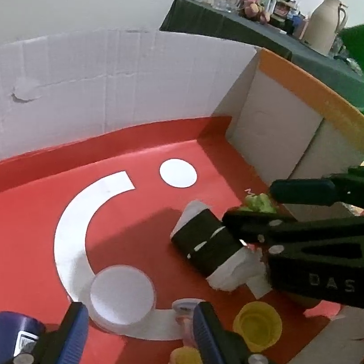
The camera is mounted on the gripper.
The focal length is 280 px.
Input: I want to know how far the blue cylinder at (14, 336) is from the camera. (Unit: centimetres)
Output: About 8.9cm.
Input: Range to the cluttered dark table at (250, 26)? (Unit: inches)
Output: 34.0in.
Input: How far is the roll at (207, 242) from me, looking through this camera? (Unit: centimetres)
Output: 16.9cm or so.
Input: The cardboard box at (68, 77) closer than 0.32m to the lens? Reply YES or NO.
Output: YES
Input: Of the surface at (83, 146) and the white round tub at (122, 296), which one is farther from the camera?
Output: The surface at (83, 146) lies farther out.
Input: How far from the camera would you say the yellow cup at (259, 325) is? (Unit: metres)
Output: It's about 0.148m away.
